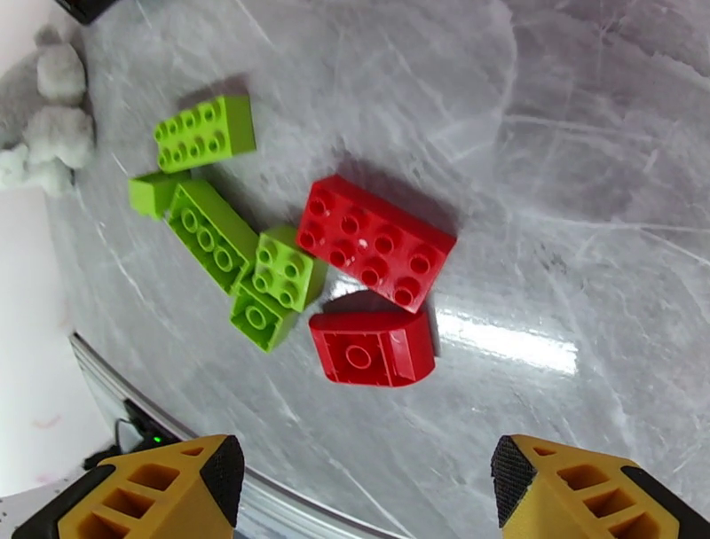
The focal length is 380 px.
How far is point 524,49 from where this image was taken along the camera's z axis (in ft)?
0.376

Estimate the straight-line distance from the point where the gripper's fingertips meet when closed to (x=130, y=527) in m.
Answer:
0.065

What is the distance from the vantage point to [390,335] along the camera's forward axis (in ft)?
0.546

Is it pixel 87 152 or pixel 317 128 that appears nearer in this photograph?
pixel 317 128

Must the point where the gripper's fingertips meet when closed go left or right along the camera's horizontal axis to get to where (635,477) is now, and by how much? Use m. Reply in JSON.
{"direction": "right", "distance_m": 0.059}

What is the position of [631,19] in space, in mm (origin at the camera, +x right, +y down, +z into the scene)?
(104, -98, 88)

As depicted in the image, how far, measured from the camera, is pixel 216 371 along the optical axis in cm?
27.8

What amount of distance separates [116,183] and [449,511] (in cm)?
37.2

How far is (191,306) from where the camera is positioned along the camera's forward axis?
10.22 inches

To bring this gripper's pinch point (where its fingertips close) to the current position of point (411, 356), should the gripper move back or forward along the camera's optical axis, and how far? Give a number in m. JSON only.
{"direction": "forward", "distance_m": 0.077}

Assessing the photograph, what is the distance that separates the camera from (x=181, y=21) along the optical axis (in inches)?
6.75

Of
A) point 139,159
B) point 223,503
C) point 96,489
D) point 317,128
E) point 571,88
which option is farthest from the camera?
point 139,159

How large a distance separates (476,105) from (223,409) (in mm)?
303

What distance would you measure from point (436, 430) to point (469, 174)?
14.4 centimetres

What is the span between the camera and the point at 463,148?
0.464 feet

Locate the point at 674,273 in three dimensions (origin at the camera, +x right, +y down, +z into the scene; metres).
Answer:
(0.132, 0.001, 0.117)

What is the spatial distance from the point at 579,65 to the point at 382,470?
0.265m

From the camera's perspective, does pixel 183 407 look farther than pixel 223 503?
Yes

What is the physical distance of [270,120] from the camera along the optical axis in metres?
0.173

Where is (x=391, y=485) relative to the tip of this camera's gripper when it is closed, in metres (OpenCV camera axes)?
(0.017, 0.108, 0.152)

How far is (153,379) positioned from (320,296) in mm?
286

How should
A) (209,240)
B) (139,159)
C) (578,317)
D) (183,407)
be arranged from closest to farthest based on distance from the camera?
(578,317) < (209,240) < (139,159) < (183,407)

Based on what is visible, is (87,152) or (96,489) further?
(87,152)

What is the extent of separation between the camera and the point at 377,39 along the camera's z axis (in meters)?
0.137

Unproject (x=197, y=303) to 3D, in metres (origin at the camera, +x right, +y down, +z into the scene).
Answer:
(-0.123, 0.024, 0.254)

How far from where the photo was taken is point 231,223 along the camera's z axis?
19.1 cm

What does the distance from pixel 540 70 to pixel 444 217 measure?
75 mm
